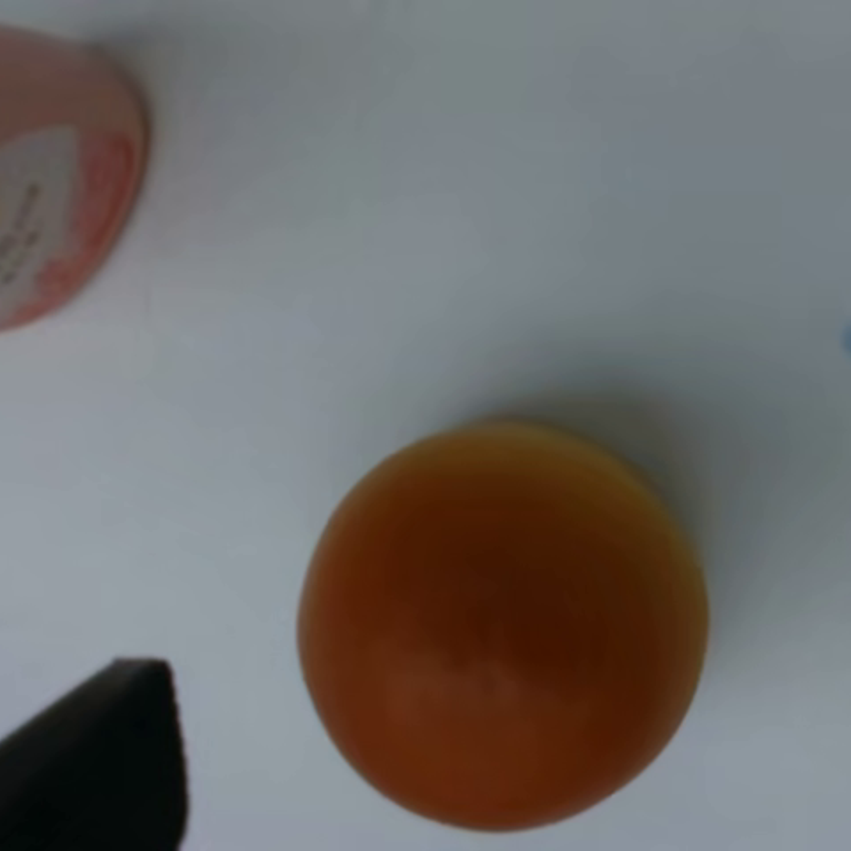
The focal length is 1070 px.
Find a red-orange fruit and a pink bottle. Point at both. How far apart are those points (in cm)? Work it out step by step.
Red-orange fruit: pixel (506, 607), depth ≈ 15.8 cm
Pink bottle: pixel (64, 114), depth ≈ 17.5 cm
Gap across the image ≈ 10.6 cm
Depth gap = 17.5 − 15.8 = 1.7 cm
Distance = √(gap across the image² + depth gap²) = √(10.6² + 1.7²) = 10.7 cm
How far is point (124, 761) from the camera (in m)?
0.106
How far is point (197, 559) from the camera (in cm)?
21.7
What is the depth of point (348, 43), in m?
0.198
